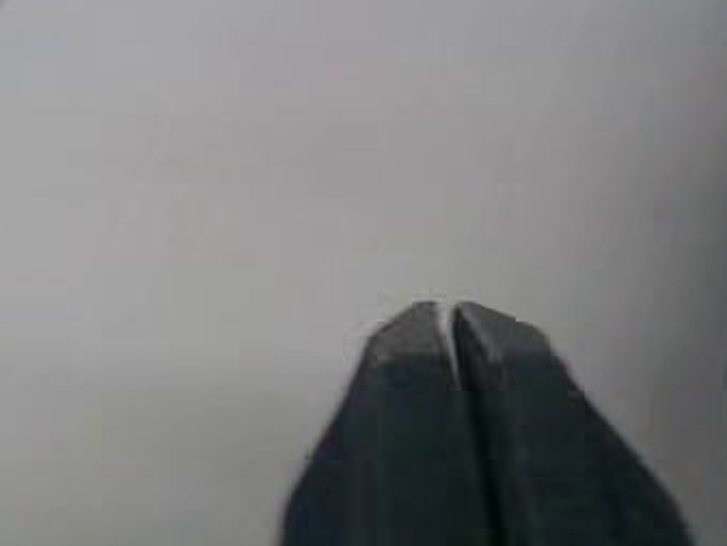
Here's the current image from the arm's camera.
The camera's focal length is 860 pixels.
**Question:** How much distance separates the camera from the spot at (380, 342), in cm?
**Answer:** 8.3 cm

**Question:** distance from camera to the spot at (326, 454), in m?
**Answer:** 0.071 m

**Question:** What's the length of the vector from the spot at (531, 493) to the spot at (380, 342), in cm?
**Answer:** 2.5 cm

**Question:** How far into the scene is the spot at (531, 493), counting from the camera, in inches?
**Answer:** 2.5 in

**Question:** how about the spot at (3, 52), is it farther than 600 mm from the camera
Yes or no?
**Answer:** no

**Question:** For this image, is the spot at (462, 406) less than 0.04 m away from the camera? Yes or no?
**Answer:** no

